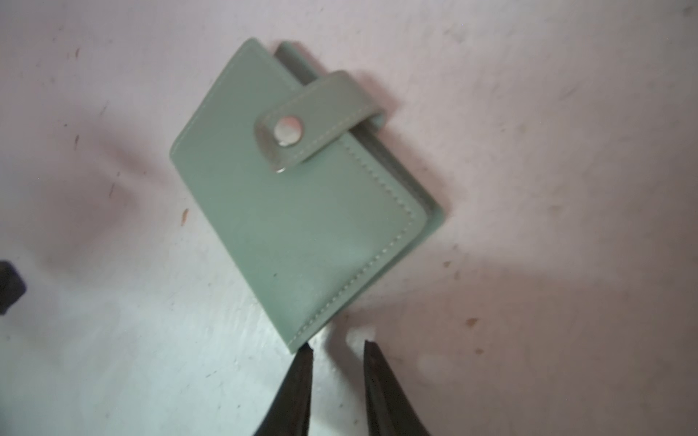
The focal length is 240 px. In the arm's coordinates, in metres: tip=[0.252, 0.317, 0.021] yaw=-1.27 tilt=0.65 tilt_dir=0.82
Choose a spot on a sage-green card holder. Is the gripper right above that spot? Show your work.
Sage-green card holder: pixel (295, 211)
Going straight down, the gripper lands at: (340, 347)
Gap right in the picture: about -0.011 m
Gap up in the picture: about 0.052 m
Picture right, in the arm's axes = (cos(yaw), sin(yaw)) = (cos(-1.27), sin(-1.27)) = (0.296, -0.955)
Picture up, in the arm's axes = (-sin(yaw), cos(yaw)) = (0.955, 0.296)
Move = gap right * picture right + gap up * picture up = -0.011 * (0.296, -0.955) + 0.052 * (0.955, 0.296) = (0.046, 0.026) m
Goal = tip + move = (0.252, 0.317) + (0.046, 0.026) = (0.298, 0.343) m
Distance to move = sqrt(0.046^2 + 0.026^2) = 0.053 m
Lined up (within 0.02 m)? 0.053 >= 0.02, so no
